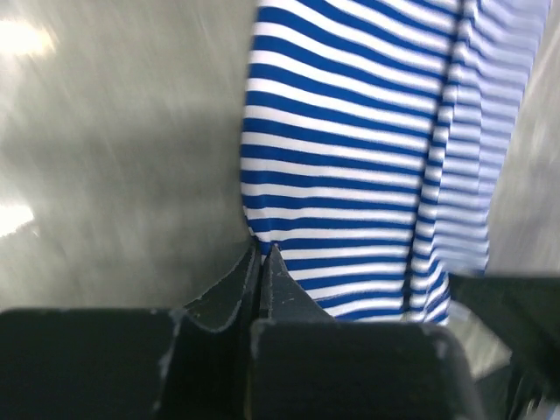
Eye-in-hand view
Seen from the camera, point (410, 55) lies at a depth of 16.5 centimetres.
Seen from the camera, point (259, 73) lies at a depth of 13.4 centimetres.
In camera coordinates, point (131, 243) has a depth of 12.7 centimetres.
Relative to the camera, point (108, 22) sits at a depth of 10.7 centimetres.
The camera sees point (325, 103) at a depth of 15.1 centimetres.
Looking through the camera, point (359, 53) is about 15.2 centimetres away.
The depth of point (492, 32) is 18.9 centimetres.
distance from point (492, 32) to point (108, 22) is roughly 19.6 centimetres
